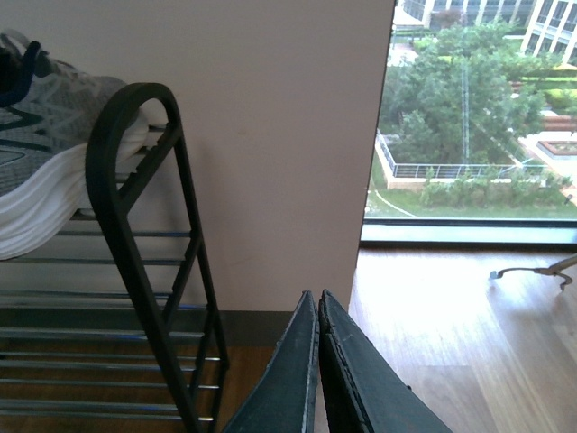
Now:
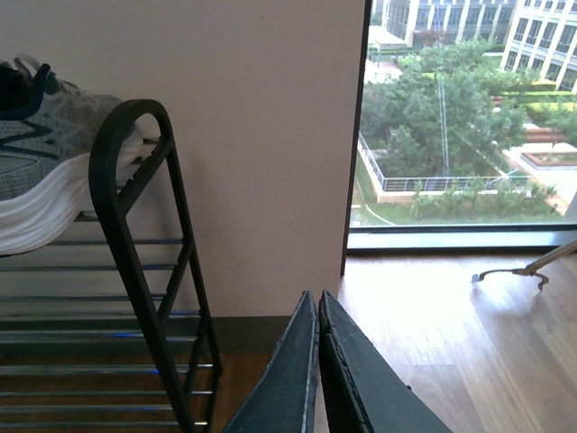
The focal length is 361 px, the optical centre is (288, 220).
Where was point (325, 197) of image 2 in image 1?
[341, 190]
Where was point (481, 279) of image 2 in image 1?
[500, 276]
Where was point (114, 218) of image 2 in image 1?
[114, 217]
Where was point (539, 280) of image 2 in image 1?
[562, 280]
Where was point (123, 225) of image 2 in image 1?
[124, 224]
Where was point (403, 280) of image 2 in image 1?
[417, 275]
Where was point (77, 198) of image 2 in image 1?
[72, 195]
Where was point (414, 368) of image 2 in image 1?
[427, 368]
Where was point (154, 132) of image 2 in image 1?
[161, 118]
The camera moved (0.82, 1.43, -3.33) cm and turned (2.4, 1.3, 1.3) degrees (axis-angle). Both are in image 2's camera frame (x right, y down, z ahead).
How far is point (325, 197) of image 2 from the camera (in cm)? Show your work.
Match in image 1: (341, 190)
Lens distortion: small
Without the rotation = (341, 190) rotated by (-2.4, -1.3, -1.3) degrees = (332, 204)
Parallax in x = 332 - 325 = 7 px, too small to triangulate
Depth by eye ~ 56.8 cm
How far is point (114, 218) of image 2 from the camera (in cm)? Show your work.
Match in image 1: (114, 217)
Lens distortion: small
Without the rotation = (114, 217) rotated by (-2.4, -1.3, -1.3) degrees = (104, 236)
Parallax in y = 236 - 218 = 18 px
Pixels from centre = 236 - 220 = 16 px
Depth = (focal length * move down - pixels from centre * move ahead) / parallax = (361 * 1.43 - 16 * (-3.33)) / 18 = (516.23 - (-53.28)) / 18 = 569.51 / 18 = 31.6 cm
